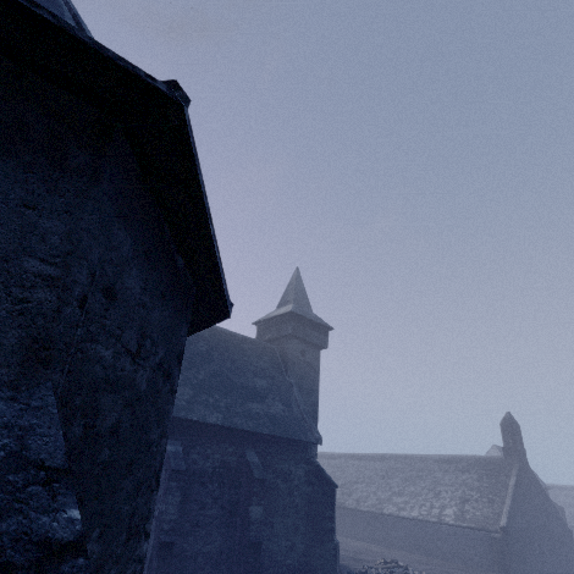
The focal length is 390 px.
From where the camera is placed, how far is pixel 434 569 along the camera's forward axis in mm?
30389

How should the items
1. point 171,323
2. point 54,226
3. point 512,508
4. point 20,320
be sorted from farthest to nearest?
point 512,508, point 171,323, point 54,226, point 20,320

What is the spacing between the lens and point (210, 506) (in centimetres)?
1768

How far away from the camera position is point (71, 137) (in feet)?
9.48

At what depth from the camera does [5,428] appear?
1951mm

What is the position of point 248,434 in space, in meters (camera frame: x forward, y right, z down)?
(20.14, -2.08, 7.61)

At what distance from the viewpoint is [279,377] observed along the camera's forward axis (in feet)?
83.3

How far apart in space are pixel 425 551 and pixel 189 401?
30792 mm

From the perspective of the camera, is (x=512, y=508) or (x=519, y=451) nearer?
(x=512, y=508)

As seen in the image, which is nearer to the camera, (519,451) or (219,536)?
(219,536)

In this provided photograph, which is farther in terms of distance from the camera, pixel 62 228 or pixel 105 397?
pixel 105 397

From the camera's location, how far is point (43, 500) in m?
1.79

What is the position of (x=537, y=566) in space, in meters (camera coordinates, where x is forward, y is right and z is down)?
(34.80, 20.80, 23.39)

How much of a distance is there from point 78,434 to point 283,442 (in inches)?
789

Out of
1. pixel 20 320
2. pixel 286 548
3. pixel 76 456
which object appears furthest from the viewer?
pixel 286 548

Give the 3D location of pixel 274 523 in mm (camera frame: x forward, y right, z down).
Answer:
(19612, -735, 11800)

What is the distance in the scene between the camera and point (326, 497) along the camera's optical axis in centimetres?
2109

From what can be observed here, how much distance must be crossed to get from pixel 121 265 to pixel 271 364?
76.0ft

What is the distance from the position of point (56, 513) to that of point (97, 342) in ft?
4.97

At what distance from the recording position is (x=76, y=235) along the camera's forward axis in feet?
8.85

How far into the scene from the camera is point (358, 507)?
43102mm

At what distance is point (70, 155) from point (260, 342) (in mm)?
24784

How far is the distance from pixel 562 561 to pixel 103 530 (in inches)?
1918
